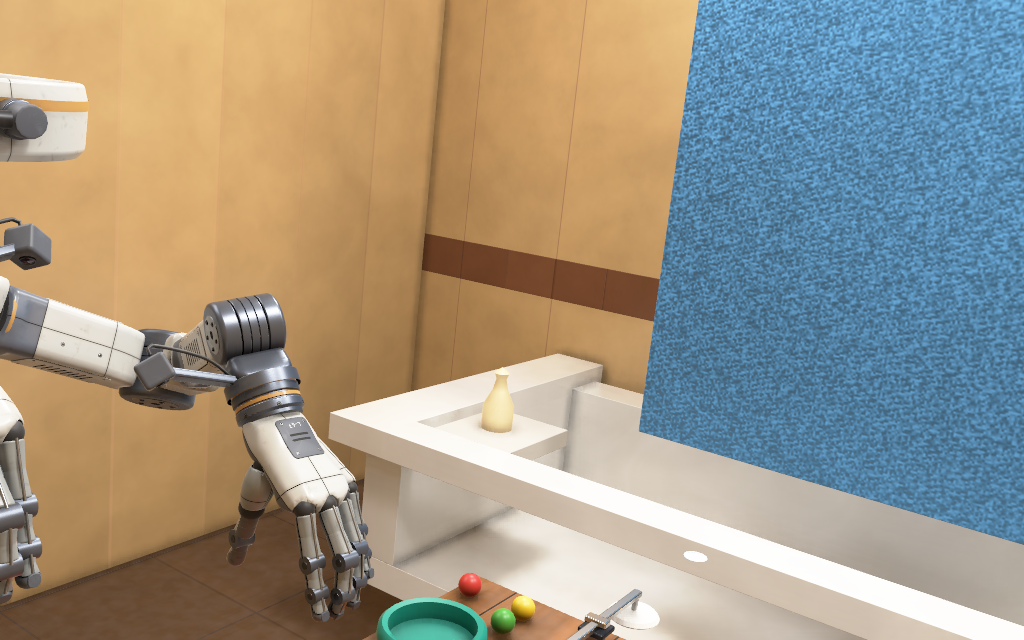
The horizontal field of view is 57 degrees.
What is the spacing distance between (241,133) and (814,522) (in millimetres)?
1974

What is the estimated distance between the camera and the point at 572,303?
126.75 inches

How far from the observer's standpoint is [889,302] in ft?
5.958

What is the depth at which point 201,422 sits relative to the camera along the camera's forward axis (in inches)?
112.49

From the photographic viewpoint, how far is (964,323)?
174.5cm

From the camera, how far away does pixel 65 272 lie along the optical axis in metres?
2.401

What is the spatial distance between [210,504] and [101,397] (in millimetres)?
563

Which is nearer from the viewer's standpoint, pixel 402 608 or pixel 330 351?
pixel 402 608

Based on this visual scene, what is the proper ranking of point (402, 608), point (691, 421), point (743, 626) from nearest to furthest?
point (402, 608) → point (691, 421) → point (743, 626)

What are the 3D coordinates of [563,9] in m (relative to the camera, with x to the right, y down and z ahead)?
(0.170, -1.024, 3.120)

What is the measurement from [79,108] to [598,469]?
2.225m

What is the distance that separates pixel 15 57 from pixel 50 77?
92mm

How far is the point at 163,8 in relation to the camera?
247.8cm

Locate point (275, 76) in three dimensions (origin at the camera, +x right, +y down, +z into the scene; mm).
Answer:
(-706, -727, 2825)

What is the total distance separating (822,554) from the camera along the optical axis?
2618 mm

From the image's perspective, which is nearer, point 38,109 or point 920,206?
point 38,109

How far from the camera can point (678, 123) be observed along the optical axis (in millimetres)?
2935

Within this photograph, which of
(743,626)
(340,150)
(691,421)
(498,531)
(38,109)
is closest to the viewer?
(38,109)

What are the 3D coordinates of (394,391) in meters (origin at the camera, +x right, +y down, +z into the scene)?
(-0.446, 0.271, 3.591)

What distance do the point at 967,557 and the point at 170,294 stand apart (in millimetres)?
2245

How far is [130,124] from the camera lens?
2.467m

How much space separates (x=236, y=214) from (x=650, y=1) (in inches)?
56.19
